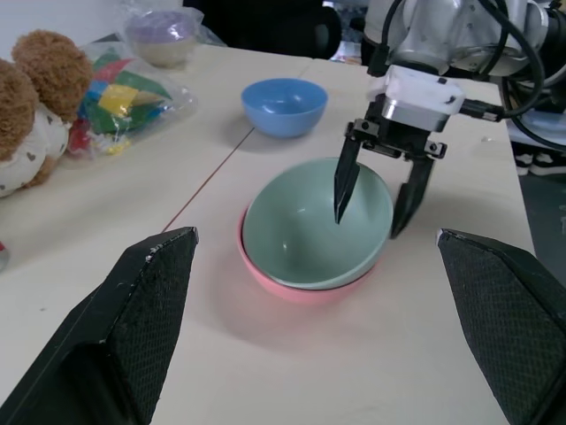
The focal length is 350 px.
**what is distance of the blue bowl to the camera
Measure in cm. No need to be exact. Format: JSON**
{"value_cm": 53}

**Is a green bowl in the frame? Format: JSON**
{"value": true}

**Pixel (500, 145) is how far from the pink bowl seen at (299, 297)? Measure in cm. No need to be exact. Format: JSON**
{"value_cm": 40}

